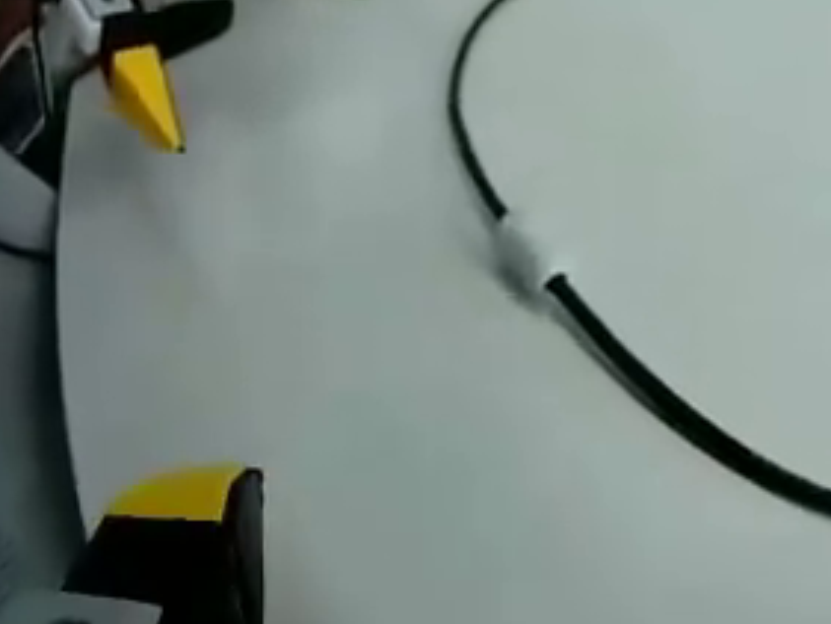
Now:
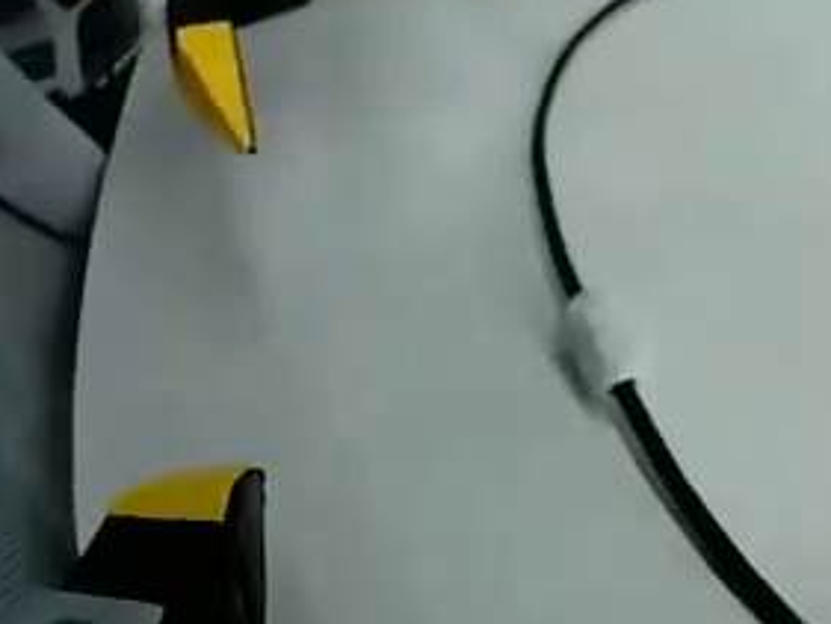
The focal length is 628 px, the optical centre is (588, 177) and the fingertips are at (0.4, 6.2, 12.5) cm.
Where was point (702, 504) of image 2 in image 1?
[647, 370]
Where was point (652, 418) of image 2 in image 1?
[586, 304]
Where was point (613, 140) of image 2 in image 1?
[525, 104]
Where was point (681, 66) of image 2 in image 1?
[576, 32]
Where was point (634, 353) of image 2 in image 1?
[559, 252]
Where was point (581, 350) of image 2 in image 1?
[514, 257]
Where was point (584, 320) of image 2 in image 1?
[513, 232]
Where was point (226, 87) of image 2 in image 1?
[155, 95]
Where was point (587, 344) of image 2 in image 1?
[520, 249]
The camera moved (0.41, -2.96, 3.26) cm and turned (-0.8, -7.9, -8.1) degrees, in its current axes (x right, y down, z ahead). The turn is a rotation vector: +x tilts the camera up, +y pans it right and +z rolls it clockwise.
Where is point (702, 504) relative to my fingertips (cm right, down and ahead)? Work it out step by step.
Same point in image 1: (647, 370)
Lens distortion: too large to triangulate
Depth by eye ~ 15.5 cm
Right of the camera ~ 3.1 cm
Down from the camera ~ 9.0 cm
From the fingertips = (right, down, depth) - fingertips = (3.1, 9.0, 15.5) - (0.4, 6.2, 12.5) = (2.7, 2.8, 3.0) cm
Between the fingers? no
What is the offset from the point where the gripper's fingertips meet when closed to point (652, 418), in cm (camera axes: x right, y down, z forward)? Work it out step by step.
Same point in image 1: (586, 304)
Lens distortion: too large to triangulate
Depth by eye ~ 17.5 cm
Right of the camera ~ 1.9 cm
Down from the camera ~ 7.1 cm
From the fingertips = (right, down, depth) - fingertips = (1.9, 7.1, 17.5) - (0.4, 6.2, 12.5) = (1.5, 0.9, 5.0) cm
Between the fingers? no
